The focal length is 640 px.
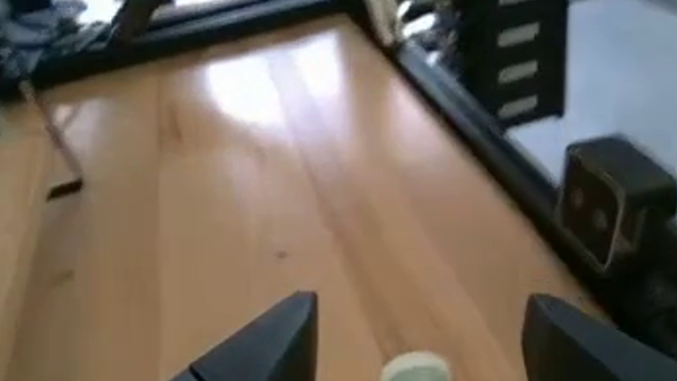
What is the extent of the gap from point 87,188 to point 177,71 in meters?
0.188

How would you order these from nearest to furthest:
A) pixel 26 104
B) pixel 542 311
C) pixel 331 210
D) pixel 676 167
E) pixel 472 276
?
pixel 542 311
pixel 472 276
pixel 331 210
pixel 26 104
pixel 676 167

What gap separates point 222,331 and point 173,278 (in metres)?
0.055

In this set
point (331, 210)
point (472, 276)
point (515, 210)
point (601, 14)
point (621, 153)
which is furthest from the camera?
point (601, 14)

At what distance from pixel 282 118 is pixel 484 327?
0.252 m

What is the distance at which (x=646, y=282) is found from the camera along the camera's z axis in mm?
259

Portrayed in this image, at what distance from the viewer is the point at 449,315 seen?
278mm

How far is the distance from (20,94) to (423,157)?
403 millimetres

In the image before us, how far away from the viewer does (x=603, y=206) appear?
25.5 cm

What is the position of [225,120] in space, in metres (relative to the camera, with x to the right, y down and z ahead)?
(-0.084, -0.052, 0.482)

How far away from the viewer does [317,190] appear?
0.380 metres

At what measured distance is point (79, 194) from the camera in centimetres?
42.7

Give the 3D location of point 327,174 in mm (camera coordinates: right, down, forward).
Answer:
(-6, -9, 394)

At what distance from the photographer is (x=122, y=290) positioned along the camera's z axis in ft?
1.097

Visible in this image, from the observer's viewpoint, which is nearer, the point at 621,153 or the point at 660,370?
the point at 660,370

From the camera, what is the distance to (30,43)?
0.615 metres

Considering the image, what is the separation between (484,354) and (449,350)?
0.58 inches

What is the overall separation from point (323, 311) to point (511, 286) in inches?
3.45

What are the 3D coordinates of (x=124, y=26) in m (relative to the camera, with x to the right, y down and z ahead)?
(-0.196, -0.150, 0.595)

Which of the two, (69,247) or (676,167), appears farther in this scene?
(676,167)

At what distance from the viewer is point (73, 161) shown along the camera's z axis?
18.29 inches

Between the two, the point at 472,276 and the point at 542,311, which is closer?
the point at 542,311

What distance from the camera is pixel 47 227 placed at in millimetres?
401
